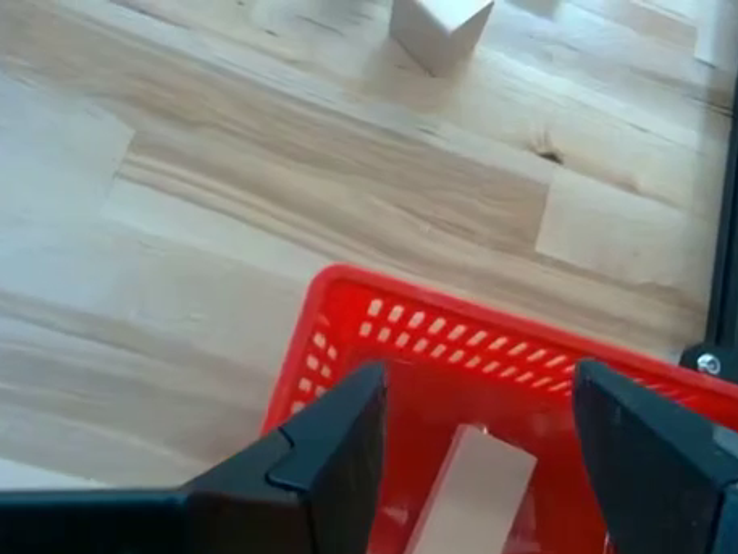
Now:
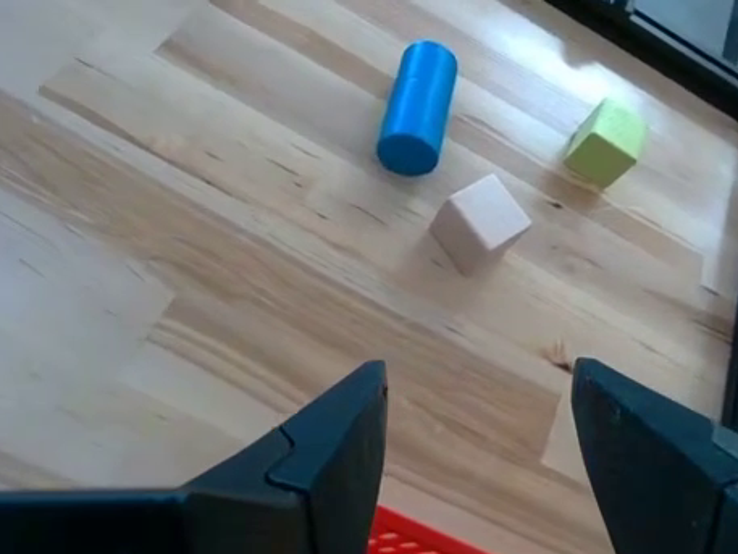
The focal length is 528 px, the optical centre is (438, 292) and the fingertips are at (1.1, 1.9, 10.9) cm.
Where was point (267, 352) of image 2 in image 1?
[239, 176]
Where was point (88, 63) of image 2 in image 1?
out of view
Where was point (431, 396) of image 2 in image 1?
[415, 198]
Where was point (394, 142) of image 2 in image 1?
out of view
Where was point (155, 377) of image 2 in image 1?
[133, 210]
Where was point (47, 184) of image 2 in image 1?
out of view
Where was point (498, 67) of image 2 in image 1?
out of view
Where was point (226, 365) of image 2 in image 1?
[200, 192]
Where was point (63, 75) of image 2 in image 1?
out of view
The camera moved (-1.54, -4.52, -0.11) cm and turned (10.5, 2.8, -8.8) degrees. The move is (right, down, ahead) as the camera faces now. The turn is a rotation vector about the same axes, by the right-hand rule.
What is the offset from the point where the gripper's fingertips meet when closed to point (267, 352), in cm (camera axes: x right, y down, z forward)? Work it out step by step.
In image 1: (239, 176)
Lens distortion: small
With the camera's turn undone = (239, 176) rotated by (-10.5, -2.8, 8.8) degrees = (228, 242)
Disparity in y = 242 - 352 = -110 px
Pixels from centre = 242 - 292 = -50 px
Depth = (focal length · move down - pixels from centre · move ahead) / disparity = (528 · (-4.52) - (-50) · (-0.11)) / (-110) = (-2386.56 - 5.5) / (-110) = -2392.06 / (-110) = 21.7 cm
Right of the camera = (x - centre x) · depth / focal length = (267 - 438) · 21.7 / 528 = -7.0 cm
Down from the camera = (y - centre y) · depth / focal length = (352 - 292) · 21.7 / 528 = 2.5 cm
From the fingertips = (right, down, depth) - fingertips = (-7.0, 2.5, 21.7) - (1.1, 1.9, 10.9) = (-8.1, 0.6, 10.8) cm
Between the fingers? no
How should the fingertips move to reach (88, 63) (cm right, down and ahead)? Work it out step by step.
In image 1: out of view, so can't triangulate
Depth by eye ≈ 23.3 cm
Right of the camera ≈ -15.7 cm
Down from the camera ≈ -10.2 cm
From the fingertips = (right, down, depth) - fingertips = (-15.7, -10.2, 23.3) - (1.1, 1.9, 10.9) = (-16.8, -12.1, 12.4) cm
Between the fingers? no
